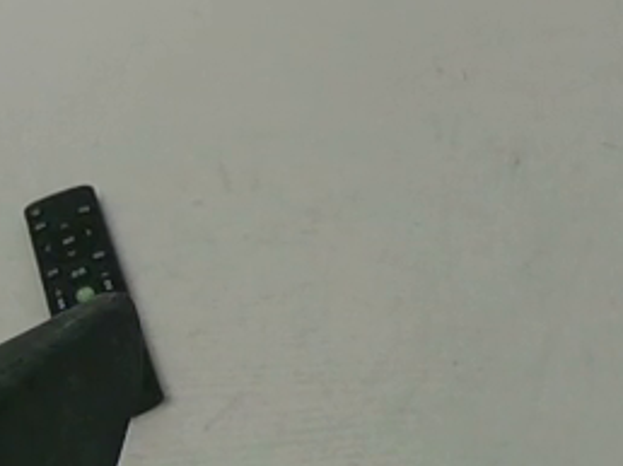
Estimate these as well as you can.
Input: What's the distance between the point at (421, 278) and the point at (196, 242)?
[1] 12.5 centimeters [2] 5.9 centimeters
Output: [1] 12.5 centimeters
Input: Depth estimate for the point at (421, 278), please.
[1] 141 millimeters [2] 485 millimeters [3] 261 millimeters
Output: [2] 485 millimeters
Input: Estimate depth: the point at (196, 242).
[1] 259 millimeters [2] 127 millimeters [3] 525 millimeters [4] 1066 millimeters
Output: [3] 525 millimeters
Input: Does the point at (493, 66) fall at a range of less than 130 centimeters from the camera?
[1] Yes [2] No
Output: [1] Yes
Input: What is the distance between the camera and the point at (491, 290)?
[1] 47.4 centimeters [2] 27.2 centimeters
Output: [1] 47.4 centimeters
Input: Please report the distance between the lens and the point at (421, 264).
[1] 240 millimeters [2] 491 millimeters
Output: [2] 491 millimeters
